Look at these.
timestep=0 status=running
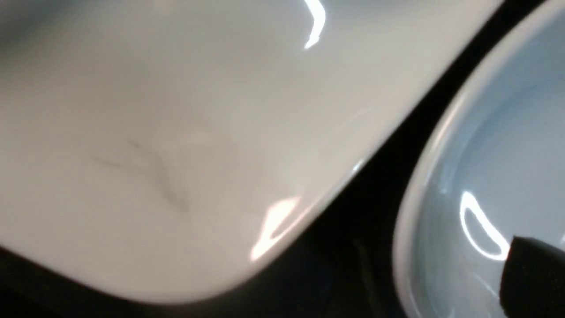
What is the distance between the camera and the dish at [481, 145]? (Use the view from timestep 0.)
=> ~13.0 centimetres
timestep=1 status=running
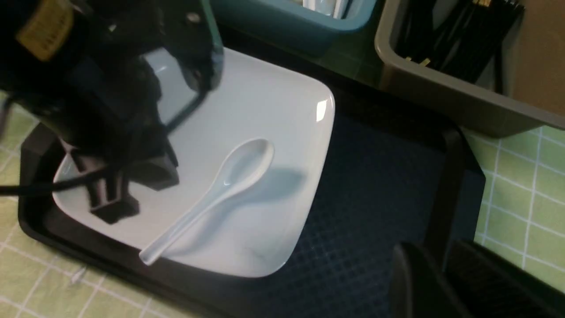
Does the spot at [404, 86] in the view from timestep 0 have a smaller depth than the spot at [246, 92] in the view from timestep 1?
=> yep
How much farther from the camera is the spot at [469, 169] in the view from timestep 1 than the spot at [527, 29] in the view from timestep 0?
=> 33.0 centimetres
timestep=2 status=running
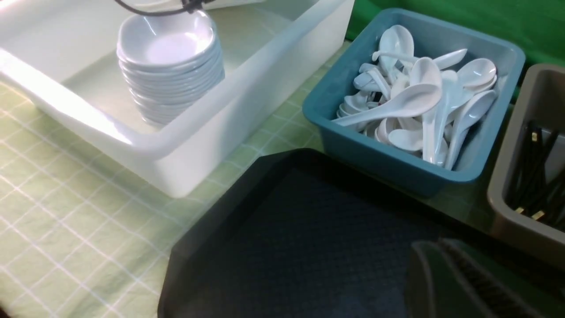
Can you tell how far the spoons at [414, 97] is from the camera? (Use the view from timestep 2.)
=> ~52.0 centimetres
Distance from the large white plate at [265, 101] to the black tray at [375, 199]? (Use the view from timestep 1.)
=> ~16.1 centimetres
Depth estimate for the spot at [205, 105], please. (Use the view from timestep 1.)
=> ~43.9 centimetres
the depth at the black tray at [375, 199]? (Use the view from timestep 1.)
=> ~42.4 centimetres
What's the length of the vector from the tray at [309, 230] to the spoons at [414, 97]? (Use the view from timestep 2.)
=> ~21.9 centimetres
